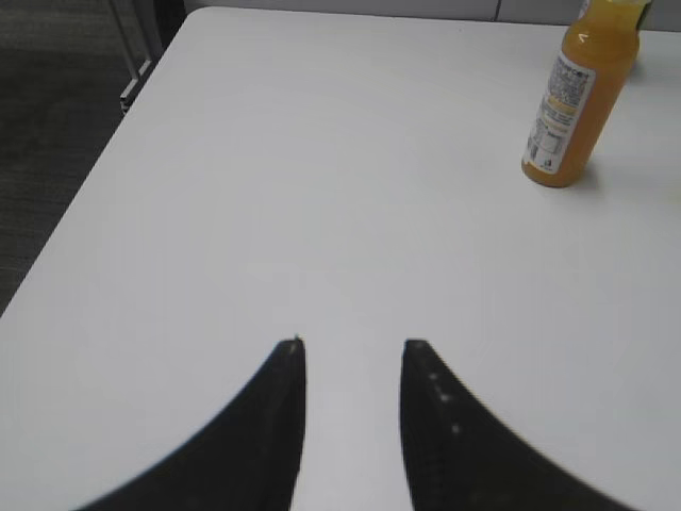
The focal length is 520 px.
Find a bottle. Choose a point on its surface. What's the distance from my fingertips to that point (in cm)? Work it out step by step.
Where the fingertips would meet: at (353, 382), depth ≈ 12.0 cm
Bottle: at (599, 50), depth ≈ 37.5 cm
Forward = object depth - fingertip depth = 37.5 - 12.0 = 25.5 cm
Right of the fingertips ≈ 18.0 cm
Down from the fingertips ≈ -16.8 cm
Straight-line distance = sqrt(forward^2 + right^2 + down^2) = sqrt(25.5^2 + 18.0^2 + (-16.8)^2) = 35.4 cm
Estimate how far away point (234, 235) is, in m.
0.455
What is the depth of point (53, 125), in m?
1.555
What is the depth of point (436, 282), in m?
0.414
